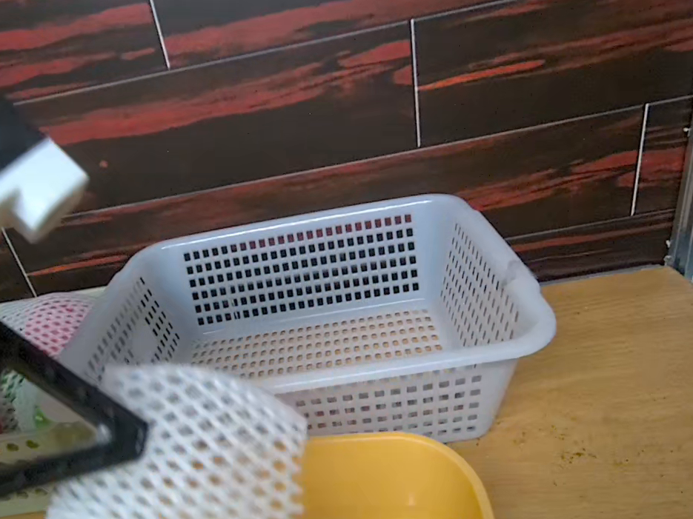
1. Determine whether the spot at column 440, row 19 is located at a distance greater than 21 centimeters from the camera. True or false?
true
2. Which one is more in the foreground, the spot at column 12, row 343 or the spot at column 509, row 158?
the spot at column 12, row 343
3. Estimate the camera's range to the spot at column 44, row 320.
around 44.5 centimeters
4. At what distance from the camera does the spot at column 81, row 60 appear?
around 45.1 centimeters
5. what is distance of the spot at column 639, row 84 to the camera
around 50.1 centimeters
